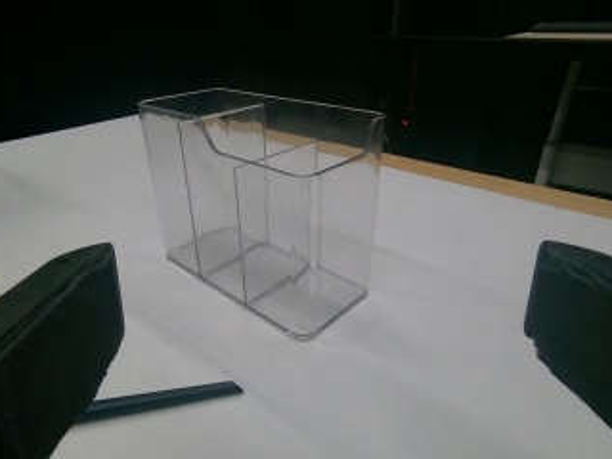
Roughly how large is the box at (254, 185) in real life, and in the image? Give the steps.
Real size: about 12.3 cm
Opposite edges: (243, 305), (264, 96)
Size in the image = sqrt((264 - 243)^2 + (305 - 96)^2) = 210 px
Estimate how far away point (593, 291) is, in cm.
7.0
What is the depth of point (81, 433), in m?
0.162
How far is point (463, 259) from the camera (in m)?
0.273
